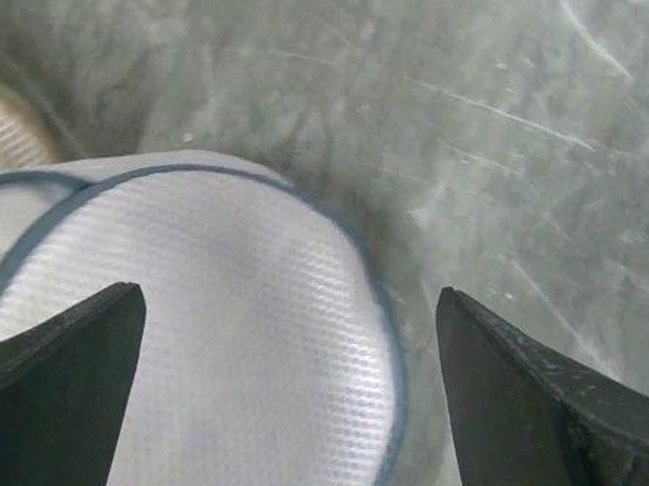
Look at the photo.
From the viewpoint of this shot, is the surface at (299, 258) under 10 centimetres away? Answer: no
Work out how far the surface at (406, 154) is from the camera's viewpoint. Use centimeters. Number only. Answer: 29.0
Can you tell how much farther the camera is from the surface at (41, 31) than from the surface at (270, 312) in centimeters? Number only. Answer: 7.7
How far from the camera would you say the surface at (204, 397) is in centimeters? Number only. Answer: 23.5
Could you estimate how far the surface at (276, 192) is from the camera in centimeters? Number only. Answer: 25.8
